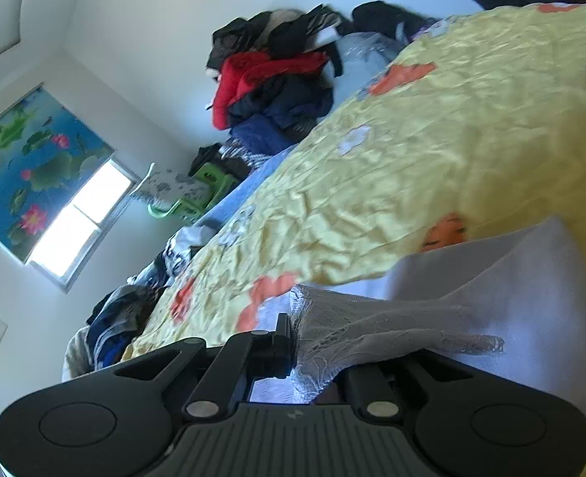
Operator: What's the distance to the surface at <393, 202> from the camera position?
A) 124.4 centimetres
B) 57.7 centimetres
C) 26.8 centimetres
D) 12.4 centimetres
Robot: C
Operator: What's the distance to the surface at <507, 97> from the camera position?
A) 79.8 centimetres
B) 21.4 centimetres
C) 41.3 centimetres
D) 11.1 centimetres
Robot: B
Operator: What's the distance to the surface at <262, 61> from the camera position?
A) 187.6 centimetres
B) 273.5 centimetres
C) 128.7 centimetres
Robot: C
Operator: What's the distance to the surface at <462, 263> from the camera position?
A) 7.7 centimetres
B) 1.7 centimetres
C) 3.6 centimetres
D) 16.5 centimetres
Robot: D
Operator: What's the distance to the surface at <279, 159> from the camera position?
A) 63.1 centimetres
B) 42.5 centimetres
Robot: A
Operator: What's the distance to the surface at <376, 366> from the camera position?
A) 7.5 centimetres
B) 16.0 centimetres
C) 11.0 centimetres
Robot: A
